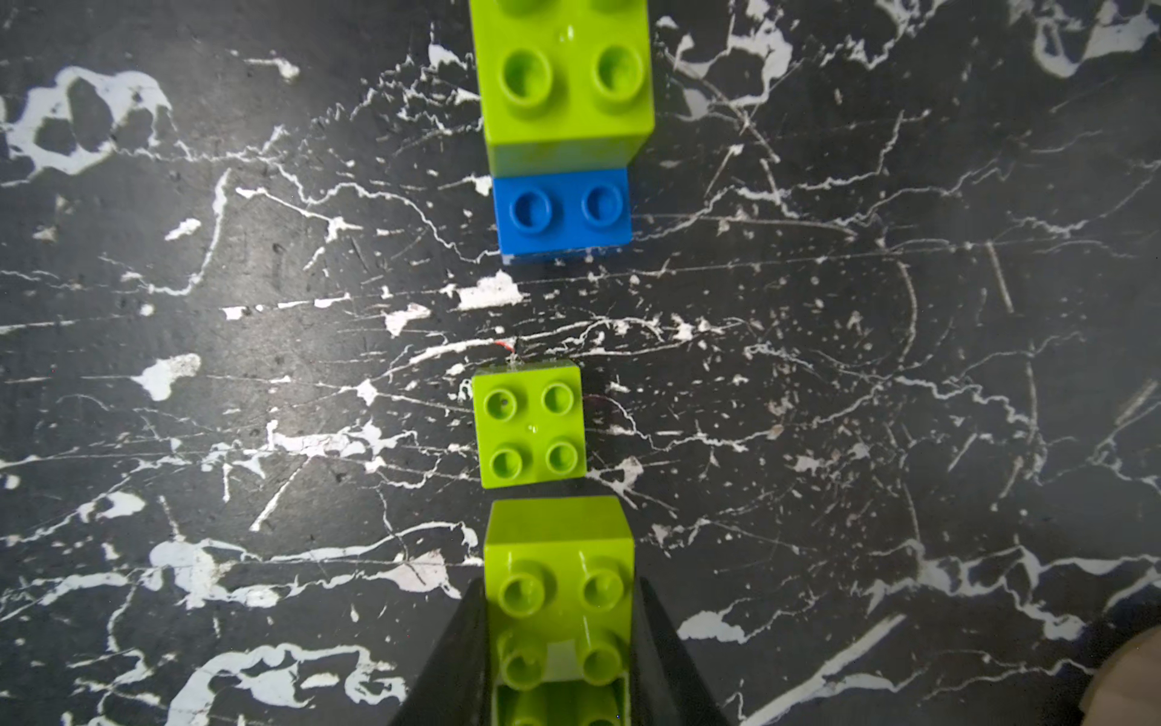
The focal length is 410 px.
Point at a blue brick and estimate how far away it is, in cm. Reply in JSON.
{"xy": [558, 213], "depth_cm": 9.4}
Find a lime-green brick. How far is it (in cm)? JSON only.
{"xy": [562, 54], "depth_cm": 7.2}
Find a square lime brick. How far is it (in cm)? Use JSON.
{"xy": [526, 402], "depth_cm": 11.8}
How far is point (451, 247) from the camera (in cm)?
13.0
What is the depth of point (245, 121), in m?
0.119
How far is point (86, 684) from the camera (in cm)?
13.3
